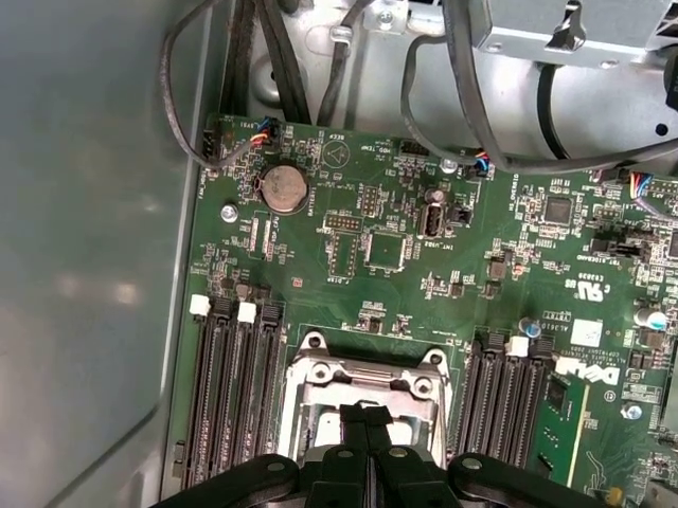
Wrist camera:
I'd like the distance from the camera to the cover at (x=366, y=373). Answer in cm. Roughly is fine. ~19 centimetres
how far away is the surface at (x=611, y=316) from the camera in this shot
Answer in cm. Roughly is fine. ~19 centimetres
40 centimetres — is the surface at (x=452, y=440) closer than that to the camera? yes
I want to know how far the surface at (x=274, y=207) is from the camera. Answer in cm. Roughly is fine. ~18 centimetres
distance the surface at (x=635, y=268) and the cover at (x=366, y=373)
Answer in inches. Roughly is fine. ~5 inches
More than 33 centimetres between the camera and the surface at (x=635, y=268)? no
